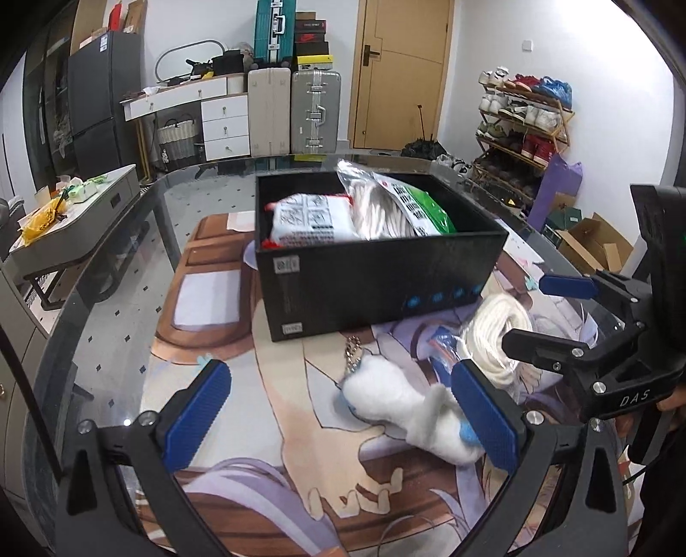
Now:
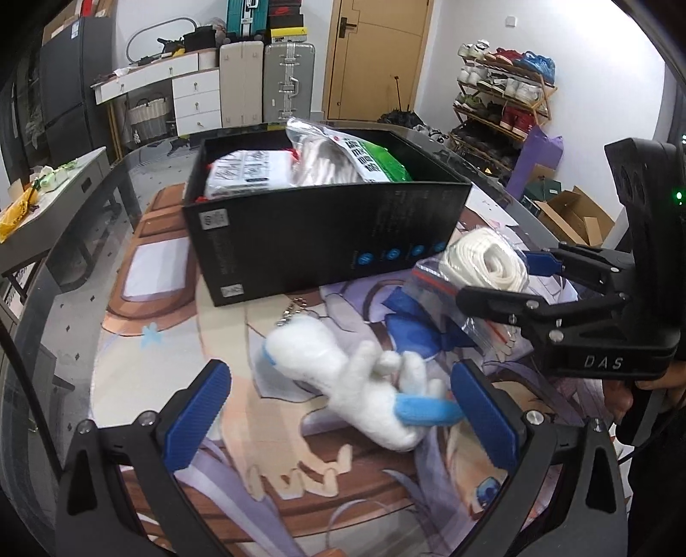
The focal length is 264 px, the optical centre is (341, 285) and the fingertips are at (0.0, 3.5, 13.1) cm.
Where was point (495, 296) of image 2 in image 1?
[541, 342]
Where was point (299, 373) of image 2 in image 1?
[381, 414]
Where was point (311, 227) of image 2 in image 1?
[372, 274]
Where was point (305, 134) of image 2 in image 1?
[356, 178]
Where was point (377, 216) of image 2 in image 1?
[429, 265]
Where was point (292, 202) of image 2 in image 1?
[360, 253]
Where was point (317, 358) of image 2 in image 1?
[396, 399]
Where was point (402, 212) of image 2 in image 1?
[449, 260]
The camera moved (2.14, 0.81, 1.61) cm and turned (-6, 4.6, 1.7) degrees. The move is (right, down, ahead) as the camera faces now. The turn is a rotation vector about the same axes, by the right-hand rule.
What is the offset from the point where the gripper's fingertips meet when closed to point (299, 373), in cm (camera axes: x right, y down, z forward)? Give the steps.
In image 1: (381, 414)
Lens distortion: too large to triangulate
Estimated depth ≈ 11.3 cm
Right of the camera ≈ -1.9 cm
Down from the camera ≈ 4.0 cm
Offset = (right, down, depth) − fingertips = (-1.9, 4.0, 11.3) − (0.0, 3.5, 13.1) = (-1.9, 0.5, -1.8) cm
Between the fingers? yes
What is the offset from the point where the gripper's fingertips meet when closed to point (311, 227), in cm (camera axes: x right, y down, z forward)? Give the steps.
In image 1: (372, 274)
Lens distortion: small
Corrected for the turn = (372, 274) rotated by (6, -4.6, -1.7) degrees = (350, 246)
Disparity in x = 350 − 311 = 39 px
Pixels from centre = 350 − 341 = 9 px
Depth = (focal length × move right − pixels from centre × move ahead) ÷ disparity = (264 × 2.14 − 9 × 1.61) ÷ 39 = (564.96 − 14.49) ÷ 39 = 550.47 ÷ 39 = 14.1 cm
Right of the camera = (x − centre x) × depth ÷ focal length = (311 − 341) × 14.1 ÷ 264 = -1.6 cm
Down from the camera = (y − centre y) × depth ÷ focal length = (227 − 285) × 14.1 ÷ 264 = -3.1 cm
Offset = (right, down, depth) − fingertips = (-1.6, -3.1, 14.1) − (0.0, 3.5, 13.1) = (-1.6, -6.6, 1.0) cm
Between the fingers? no
